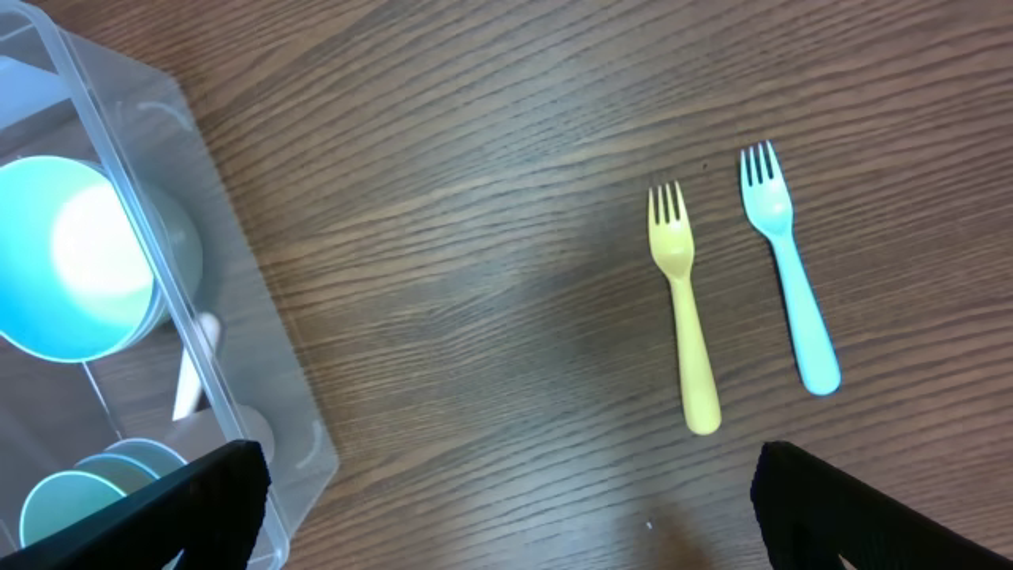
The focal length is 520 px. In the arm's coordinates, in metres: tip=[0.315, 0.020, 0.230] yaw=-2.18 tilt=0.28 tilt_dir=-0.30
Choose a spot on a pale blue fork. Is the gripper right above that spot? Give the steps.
Pale blue fork: pixel (765, 189)
Going straight down, the gripper lands at: (537, 279)
Gap right in the picture ≈ 0.132 m
Gap up in the picture ≈ 0.058 m
Picture right, in the arm's axes = (cos(yaw), sin(yaw)) = (cos(-2.18), sin(-2.18)) = (-0.572, -0.820)
Picture up, in the arm's axes = (-sin(yaw), cos(yaw)) = (0.820, -0.572)
Move = gap right · picture right + gap up · picture up = 0.132 · (-0.572, -0.820) + 0.058 · (0.820, -0.572) = (-0.028, -0.141) m
Goal = tip + move = (0.315, 0.020) + (-0.028, -0.141) = (0.287, -0.121) m
Distance to move = √((-0.028)² + (-0.141)²) = 0.144 m
Lined up (within 0.02 m)? 0.144 ≥ 0.02, so no
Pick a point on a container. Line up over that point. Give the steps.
Container: pixel (92, 108)
Going straight down, the gripper lands at: (537, 279)
Gap right in the picture ≈ -0.212 m
Gap up in the picture ≈ 0.091 m
Picture right, in the arm's axes = (cos(yaw), sin(yaw)) = (cos(-2.18), sin(-2.18)) = (-0.572, -0.820)
Picture up, in the arm's axes = (-sin(yaw), cos(yaw)) = (0.820, -0.572)
Move = gap right · picture right + gap up · picture up = -0.212 · (-0.572, -0.820) + 0.091 · (0.820, -0.572) = (0.196, 0.122) m
Goal = tip + move = (0.315, 0.020) + (0.196, 0.122) = (0.511, 0.142) m
Distance to move = √(0.196² + 0.122²) = 0.231 m
Lined up before the move (within 0.02 m)? 0.231 ≥ 0.02, so no
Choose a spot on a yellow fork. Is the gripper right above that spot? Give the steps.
Yellow fork: pixel (670, 231)
Going straight down, the gripper lands at: (537, 279)
Gap right in the picture ≈ 0.080 m
Gap up in the picture ≈ 0.032 m
Picture right, in the arm's axes = (cos(yaw), sin(yaw)) = (cos(-2.18), sin(-2.18)) = (-0.572, -0.820)
Picture up, in the arm's axes = (-sin(yaw), cos(yaw)) = (0.820, -0.572)
Move = gap right · picture right + gap up · picture up = 0.080 · (-0.572, -0.820) + 0.032 · (0.820, -0.572) = (-0.020, -0.084) m
Goal = tip + move = (0.315, 0.020) + (-0.020, -0.084) = (0.295, -0.064) m
Distance to move = √((-0.020)² + (-0.084)²) = 0.086 m
Lined up (within 0.02 m)? 0.086 ≥ 0.02, so no
